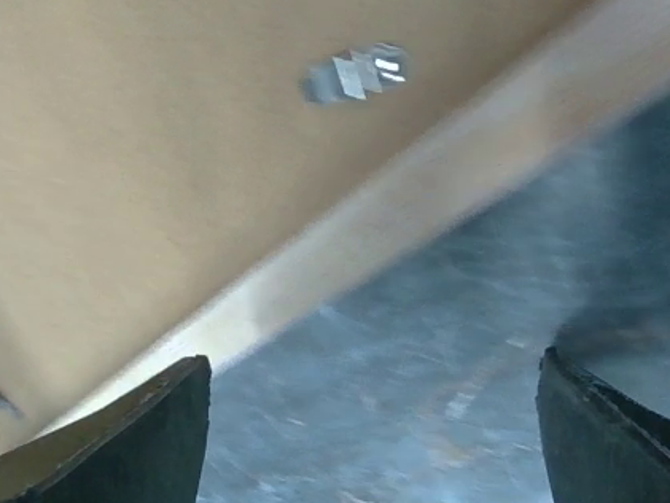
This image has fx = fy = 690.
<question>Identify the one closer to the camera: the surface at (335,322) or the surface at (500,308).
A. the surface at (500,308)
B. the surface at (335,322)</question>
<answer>A.</answer>
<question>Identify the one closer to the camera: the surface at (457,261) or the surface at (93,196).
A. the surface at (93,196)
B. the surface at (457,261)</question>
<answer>B.</answer>
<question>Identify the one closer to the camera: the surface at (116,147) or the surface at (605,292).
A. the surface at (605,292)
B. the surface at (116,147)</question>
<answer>A.</answer>
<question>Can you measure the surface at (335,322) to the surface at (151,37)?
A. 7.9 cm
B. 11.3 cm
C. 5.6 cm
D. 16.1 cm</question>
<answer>A.</answer>
